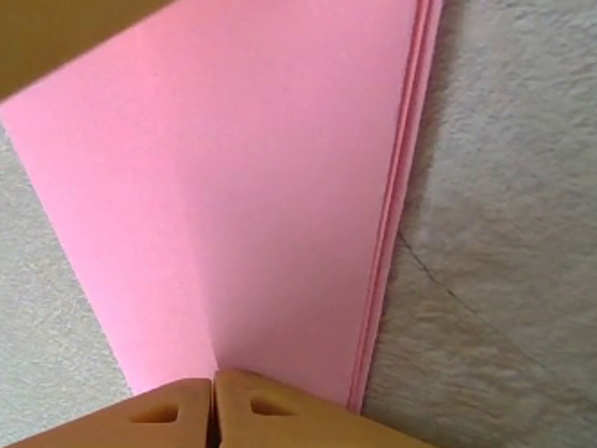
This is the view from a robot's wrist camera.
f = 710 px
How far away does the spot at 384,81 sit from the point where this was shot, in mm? 67 mm
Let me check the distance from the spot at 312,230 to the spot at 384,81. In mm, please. 19 mm
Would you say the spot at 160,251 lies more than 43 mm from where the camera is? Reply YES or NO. YES
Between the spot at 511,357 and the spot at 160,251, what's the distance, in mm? 45 mm
